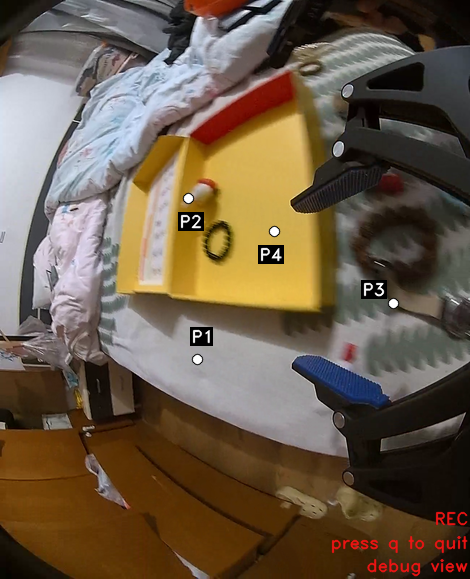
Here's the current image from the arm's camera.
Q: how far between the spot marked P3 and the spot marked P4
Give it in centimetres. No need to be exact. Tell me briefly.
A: Roughly 17cm.
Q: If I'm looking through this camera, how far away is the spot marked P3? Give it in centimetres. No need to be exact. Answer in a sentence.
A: That's 18cm.
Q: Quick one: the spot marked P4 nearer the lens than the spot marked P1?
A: yep
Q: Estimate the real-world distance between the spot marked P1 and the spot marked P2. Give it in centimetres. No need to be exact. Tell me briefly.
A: Straight line: 27cm.
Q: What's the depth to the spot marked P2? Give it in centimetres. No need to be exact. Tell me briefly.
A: 35cm or so.
